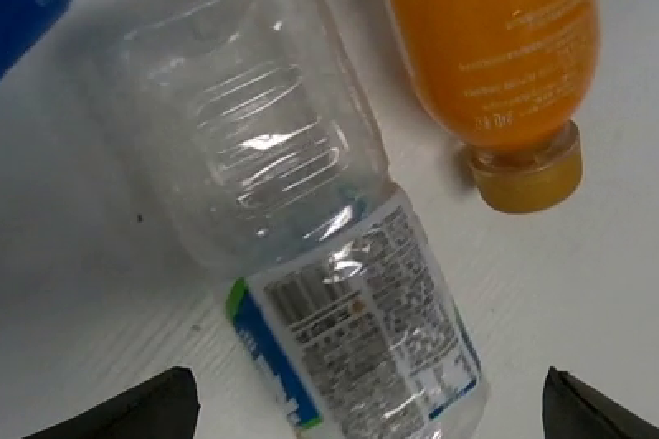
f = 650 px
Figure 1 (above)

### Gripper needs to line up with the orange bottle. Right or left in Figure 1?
Right

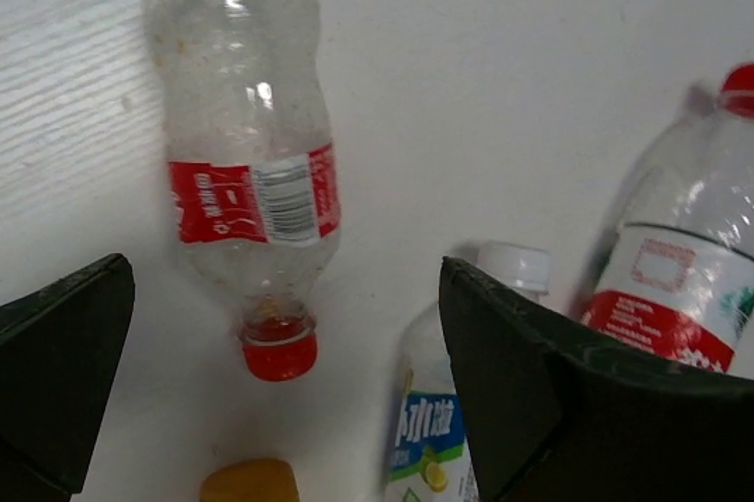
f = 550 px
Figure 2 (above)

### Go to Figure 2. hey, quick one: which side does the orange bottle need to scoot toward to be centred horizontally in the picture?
Right

